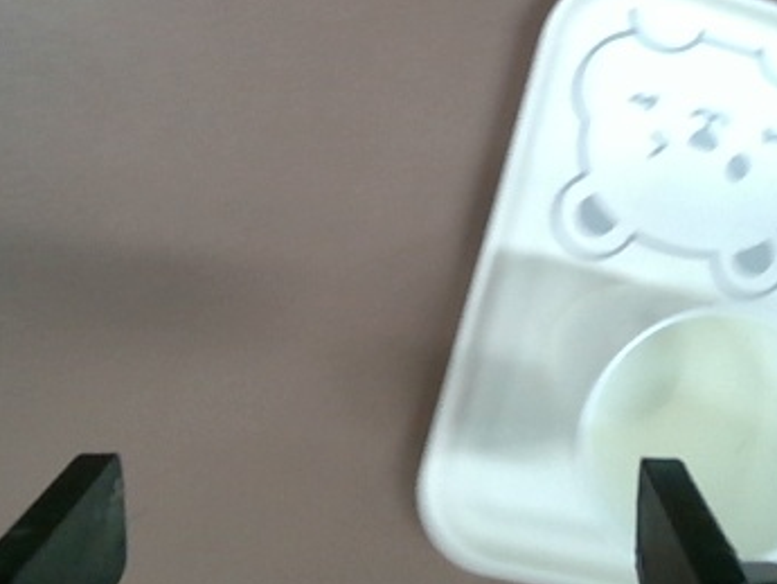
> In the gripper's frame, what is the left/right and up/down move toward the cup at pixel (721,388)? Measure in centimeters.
It's 12 cm right and 3 cm down in the gripper's frame.
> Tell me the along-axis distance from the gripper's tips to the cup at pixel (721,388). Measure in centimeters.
I'd say 15 cm.
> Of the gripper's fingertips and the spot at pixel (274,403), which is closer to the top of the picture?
The spot at pixel (274,403) is closer to the top edge than the gripper's fingertips.
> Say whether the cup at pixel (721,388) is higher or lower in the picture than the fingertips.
In the picture, the cup at pixel (721,388) appears higher than the fingertips.
